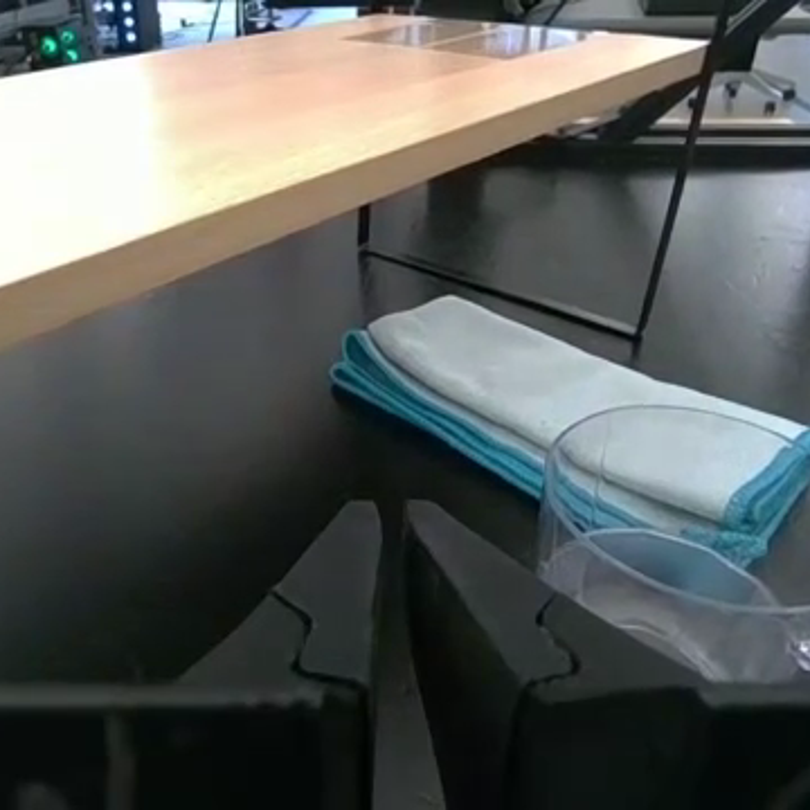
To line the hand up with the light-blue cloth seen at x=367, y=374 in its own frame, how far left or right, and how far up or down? Move the gripper 10 millimetres right and 49 millimetres down.
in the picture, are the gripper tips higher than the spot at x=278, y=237 No.
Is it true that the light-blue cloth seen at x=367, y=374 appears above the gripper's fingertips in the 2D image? Yes.
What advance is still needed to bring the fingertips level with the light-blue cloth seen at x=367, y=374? Something like 245 millimetres.
